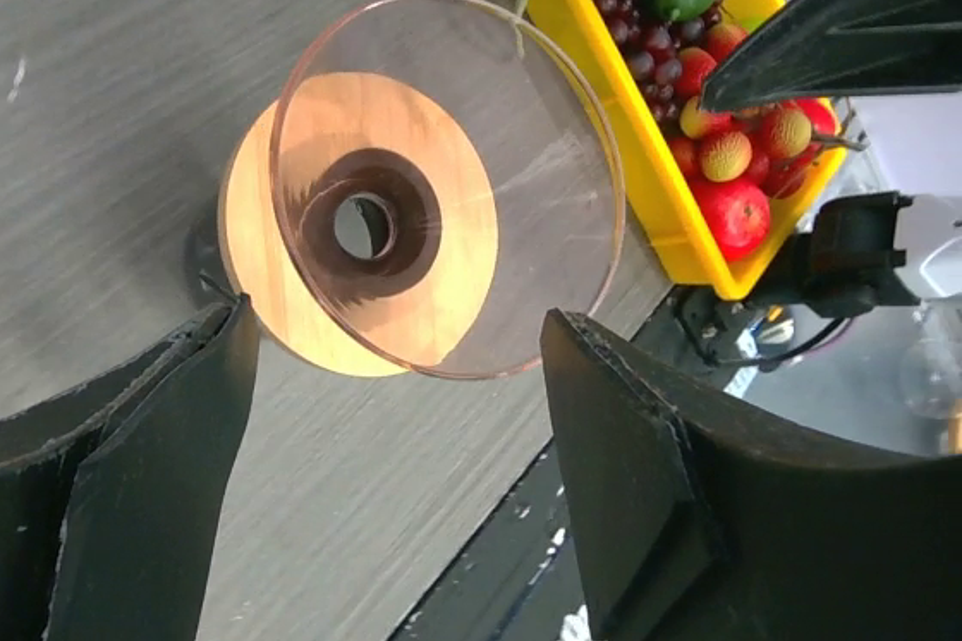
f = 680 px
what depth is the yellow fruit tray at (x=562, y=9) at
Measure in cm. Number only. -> 47.9
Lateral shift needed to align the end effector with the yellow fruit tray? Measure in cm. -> right 11.2
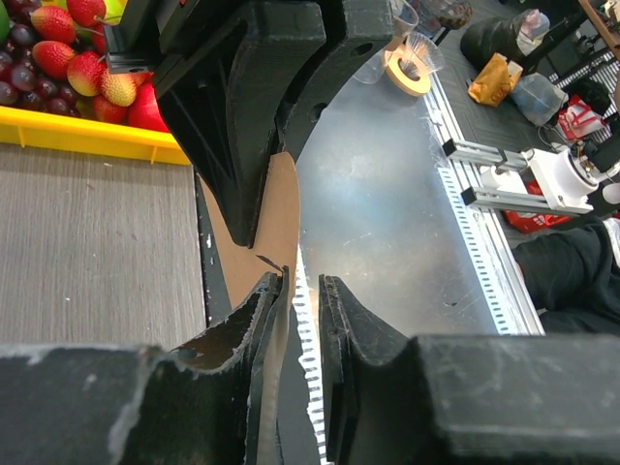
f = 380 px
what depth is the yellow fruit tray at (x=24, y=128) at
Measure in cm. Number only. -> 36.1
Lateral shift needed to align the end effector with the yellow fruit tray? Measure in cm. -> left 27.0
